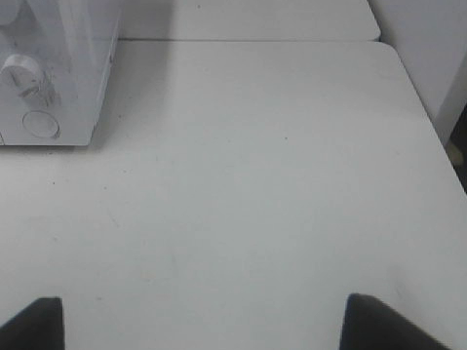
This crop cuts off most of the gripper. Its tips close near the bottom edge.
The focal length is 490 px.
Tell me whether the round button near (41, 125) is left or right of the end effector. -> left
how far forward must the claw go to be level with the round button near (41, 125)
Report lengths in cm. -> 40.9
